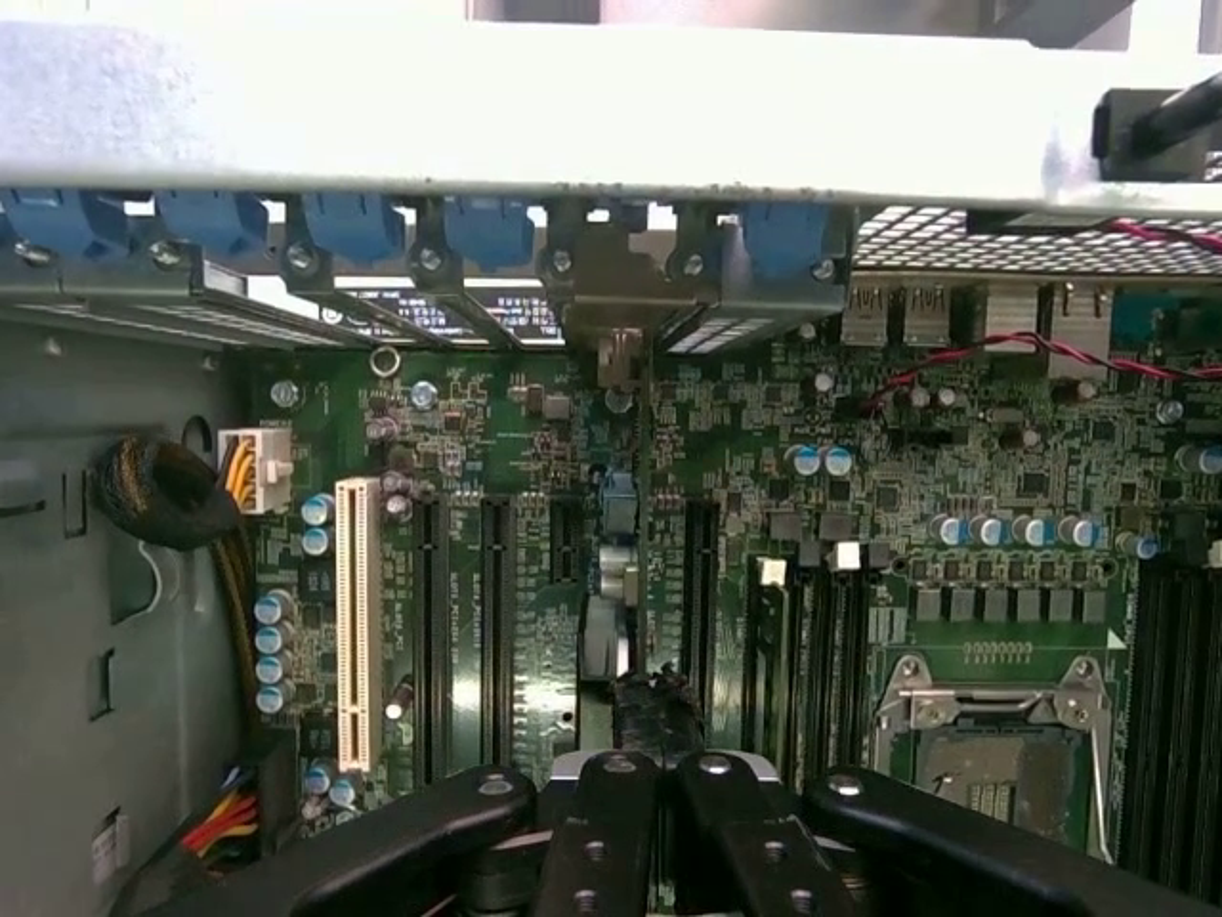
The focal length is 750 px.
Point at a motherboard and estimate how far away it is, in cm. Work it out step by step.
Location: (881, 553)
Edges: (258, 548), (1149, 578)
Size in the image = √((1149 − 258)² + (578 − 548)²) = 892 px
Physical size ≈ 27.6 cm
Distance = focal length × physical size ÷ size in the image = 750 × 27.6 ÷ 892 = 23.2 cm
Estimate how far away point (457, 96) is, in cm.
7.4
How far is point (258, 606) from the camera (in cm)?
22.0
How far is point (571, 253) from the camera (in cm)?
11.6
